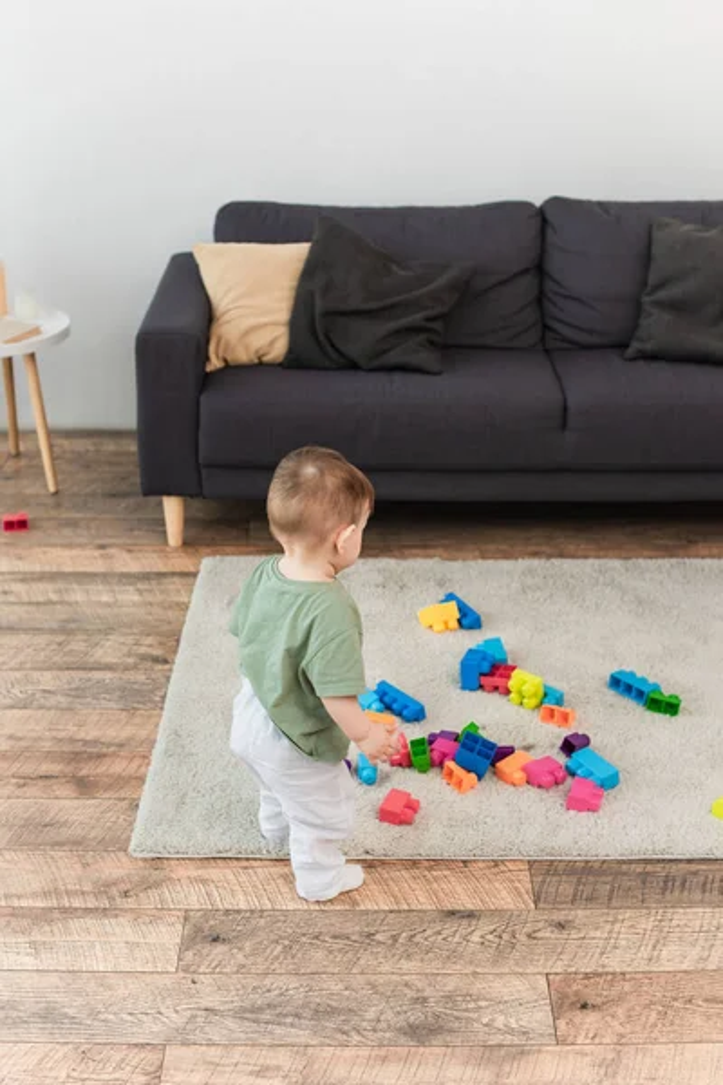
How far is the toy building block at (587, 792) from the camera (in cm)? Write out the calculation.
Edge pixels: (566, 795), (604, 795)
Physical size ≈ 7.9 cm
Size in pixels = 604 − 566 = 38 px
Focal length ≈ 1220 px
Distance = focal length × physical size ÷ size in pixels = 1220 × 7.9 ÷ 38 = 253.6 cm
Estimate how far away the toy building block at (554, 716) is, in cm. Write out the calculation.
Edge pixels: (538, 713), (575, 719)
Physical size ≈ 8.5 cm
Size in pixels = √((575 − 538)² + (719 − 713)²) = 37 px
Distance = focal length × physical size ÷ size in pixels = 1220 × 8.5 ÷ 37 = 280.3 cm
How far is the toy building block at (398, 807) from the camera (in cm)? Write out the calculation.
Edge pixels: (378, 807), (420, 807)
Physical size ≈ 8.5 cm
Size in pixels = 420 − 378 = 42 px
Distance = focal length × physical size ÷ size in pixels = 1220 × 8.5 ÷ 42 = 246.9 cm
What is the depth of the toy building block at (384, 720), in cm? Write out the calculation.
Edge pixels: (366, 711), (398, 728)
Physical size ≈ 8.1 cm
Size in pixels = √((398 − 366)² + (728 − 711)²) = 36 px
Distance = focal length × physical size ÷ size in pixels = 1220 × 8.1 ÷ 36 = 274.5 cm
